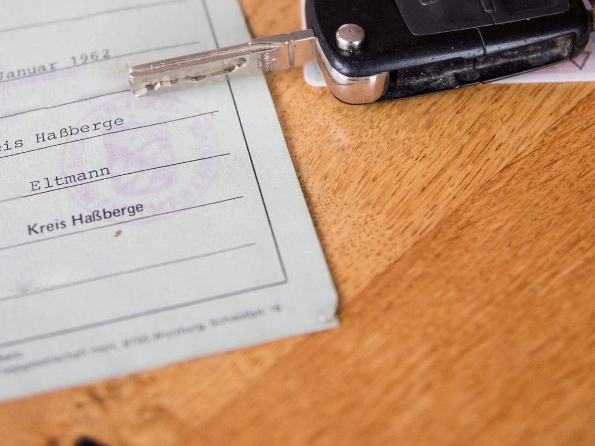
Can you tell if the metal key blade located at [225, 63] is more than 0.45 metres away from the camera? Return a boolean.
false
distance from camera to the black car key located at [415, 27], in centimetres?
The depth is 20.7 centimetres.
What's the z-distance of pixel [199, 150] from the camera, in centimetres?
I'd estimate 21.4 centimetres.
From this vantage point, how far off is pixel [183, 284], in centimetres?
I'd say 19.9 centimetres.
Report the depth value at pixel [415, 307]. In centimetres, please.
I'd say 19.8 centimetres.
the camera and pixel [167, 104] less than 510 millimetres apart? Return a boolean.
true
